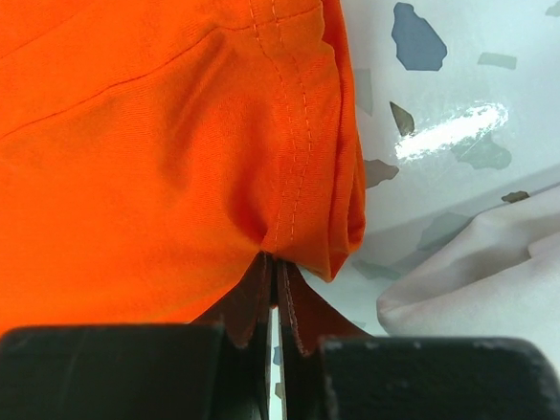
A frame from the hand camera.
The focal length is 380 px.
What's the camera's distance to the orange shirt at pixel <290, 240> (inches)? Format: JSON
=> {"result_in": 5.1}
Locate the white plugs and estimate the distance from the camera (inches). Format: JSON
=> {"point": null, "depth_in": null}
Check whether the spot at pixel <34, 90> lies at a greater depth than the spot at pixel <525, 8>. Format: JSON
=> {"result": true}
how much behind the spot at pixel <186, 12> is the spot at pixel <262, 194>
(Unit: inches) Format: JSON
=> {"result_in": 0.8}
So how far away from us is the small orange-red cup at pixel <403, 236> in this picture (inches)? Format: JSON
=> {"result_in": null}
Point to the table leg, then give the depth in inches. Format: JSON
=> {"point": null, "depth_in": null}
